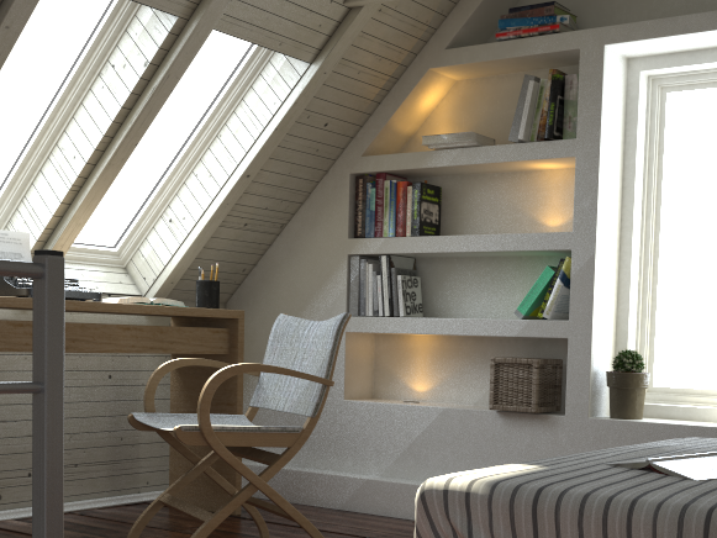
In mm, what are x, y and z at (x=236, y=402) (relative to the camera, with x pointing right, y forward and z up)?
(-477, 4257, -524)

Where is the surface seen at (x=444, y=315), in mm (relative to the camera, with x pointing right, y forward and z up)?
(358, 4505, -191)

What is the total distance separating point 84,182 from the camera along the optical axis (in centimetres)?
392

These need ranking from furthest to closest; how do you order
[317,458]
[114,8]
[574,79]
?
[317,458] → [574,79] → [114,8]

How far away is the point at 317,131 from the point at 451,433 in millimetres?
1306

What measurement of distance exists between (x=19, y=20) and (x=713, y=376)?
2.60m

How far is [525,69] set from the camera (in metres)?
4.33

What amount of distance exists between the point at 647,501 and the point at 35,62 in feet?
8.97

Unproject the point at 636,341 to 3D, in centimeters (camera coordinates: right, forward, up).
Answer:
(105, 405, -27)

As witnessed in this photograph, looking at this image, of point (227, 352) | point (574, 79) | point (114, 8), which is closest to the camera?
point (114, 8)

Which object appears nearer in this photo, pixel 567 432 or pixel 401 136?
pixel 567 432

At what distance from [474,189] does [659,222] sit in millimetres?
780

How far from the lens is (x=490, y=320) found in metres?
4.14

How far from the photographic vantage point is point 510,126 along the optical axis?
172 inches

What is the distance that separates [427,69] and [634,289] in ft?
3.91

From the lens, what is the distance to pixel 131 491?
4521 mm

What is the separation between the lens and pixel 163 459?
4.66 meters

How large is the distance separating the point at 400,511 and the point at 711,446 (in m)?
1.75

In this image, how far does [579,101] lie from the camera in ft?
13.1

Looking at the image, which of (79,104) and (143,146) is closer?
(79,104)

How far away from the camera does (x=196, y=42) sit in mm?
3681

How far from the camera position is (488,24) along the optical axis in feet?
14.4
